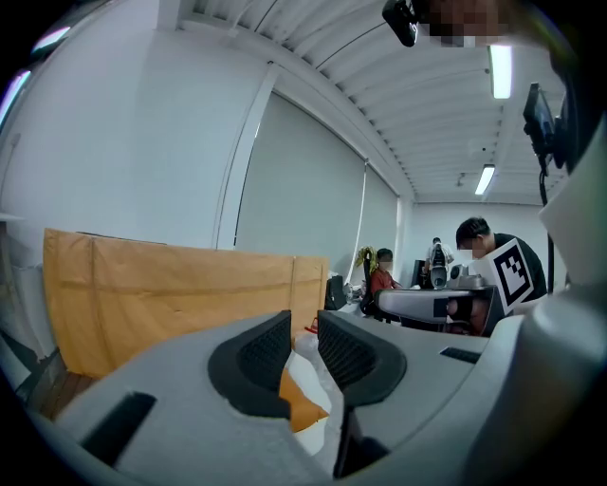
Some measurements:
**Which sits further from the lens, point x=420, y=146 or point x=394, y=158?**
Point x=394, y=158.

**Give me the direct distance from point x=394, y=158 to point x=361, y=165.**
76 cm.

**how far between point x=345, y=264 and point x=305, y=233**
77 cm.

